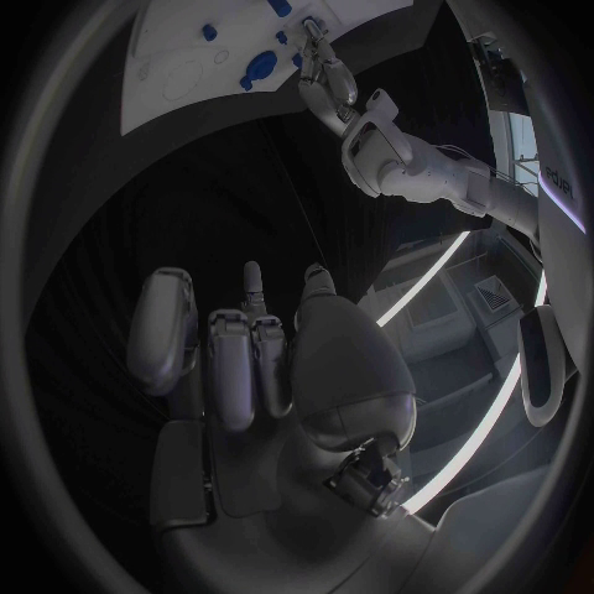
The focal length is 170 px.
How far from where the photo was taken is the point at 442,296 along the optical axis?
1.87m

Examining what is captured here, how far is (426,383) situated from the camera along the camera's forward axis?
164.7 centimetres

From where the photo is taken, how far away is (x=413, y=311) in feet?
6.71

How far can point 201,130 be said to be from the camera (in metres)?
0.26

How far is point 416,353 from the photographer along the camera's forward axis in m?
1.87

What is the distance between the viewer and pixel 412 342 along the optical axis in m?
1.94

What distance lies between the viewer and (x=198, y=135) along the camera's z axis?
0.27 m

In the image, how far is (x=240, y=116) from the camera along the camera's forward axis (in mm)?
317

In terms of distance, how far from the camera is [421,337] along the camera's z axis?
188.1cm
